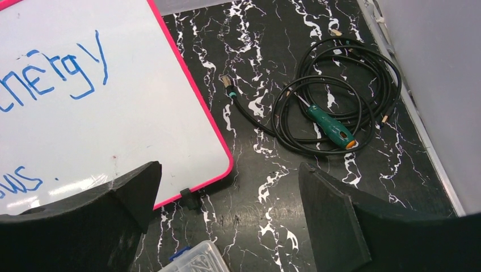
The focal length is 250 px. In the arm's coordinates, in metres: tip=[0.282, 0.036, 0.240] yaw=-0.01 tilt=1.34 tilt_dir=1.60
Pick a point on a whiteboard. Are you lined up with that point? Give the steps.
Whiteboard: pixel (104, 111)
Where the gripper would land, going straight down: (260, 221)
Offset right in the image ≈ -0.162 m
Offset up in the image ≈ 0.105 m
Image right, in the arm's axes = (cos(yaw), sin(yaw)) = (cos(-0.01), sin(-0.01)) = (1.000, -0.010)
Image up, in the arm's axes = (-sin(yaw), cos(yaw)) = (0.010, 1.000)
Move = offset right × image right + offset up × image up = -0.162 × (1.000, -0.010) + 0.105 × (0.010, 1.000) = (-0.161, 0.107) m
Goal = tip + move = (0.282, 0.036) + (-0.161, 0.107) = (0.121, 0.143) m
Length of the move = √((-0.161)² + 0.107²) = 0.193 m
Lined up (within 0.02 m)? 0.193 ≥ 0.02, so no
